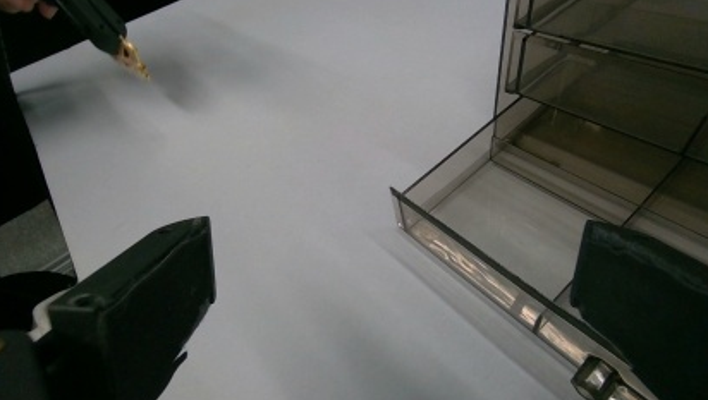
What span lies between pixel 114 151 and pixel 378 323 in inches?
10.23

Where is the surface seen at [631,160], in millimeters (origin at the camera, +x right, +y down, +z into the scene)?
(143, -20, 191)

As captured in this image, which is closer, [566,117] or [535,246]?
[535,246]

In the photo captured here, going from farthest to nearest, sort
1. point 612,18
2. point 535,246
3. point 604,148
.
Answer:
point 604,148 → point 535,246 → point 612,18

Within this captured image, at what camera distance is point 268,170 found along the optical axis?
0.797 feet

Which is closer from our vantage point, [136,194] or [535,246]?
[535,246]

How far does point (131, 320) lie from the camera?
2.36 inches

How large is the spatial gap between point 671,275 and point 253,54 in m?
0.364

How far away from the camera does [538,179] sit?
0.640 feet

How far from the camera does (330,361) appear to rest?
0.157 meters

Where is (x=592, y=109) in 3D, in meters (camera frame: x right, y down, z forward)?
(0.103, -0.039, 0.160)

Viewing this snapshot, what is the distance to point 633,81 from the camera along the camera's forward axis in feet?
0.463

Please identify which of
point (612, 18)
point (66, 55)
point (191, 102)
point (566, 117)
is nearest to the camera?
point (612, 18)

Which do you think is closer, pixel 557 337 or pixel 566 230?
pixel 557 337

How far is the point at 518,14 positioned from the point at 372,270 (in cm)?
13.1

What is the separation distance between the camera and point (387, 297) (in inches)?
6.69

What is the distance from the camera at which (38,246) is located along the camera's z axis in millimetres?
1293

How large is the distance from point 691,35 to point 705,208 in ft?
0.285

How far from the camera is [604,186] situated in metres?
0.184

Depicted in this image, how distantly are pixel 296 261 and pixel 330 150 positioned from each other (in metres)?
0.083

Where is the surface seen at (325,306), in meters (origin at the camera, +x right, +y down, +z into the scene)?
(-0.013, 0.050, 0.174)

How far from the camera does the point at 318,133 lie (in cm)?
25.8

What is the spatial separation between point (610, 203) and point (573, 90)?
59 millimetres
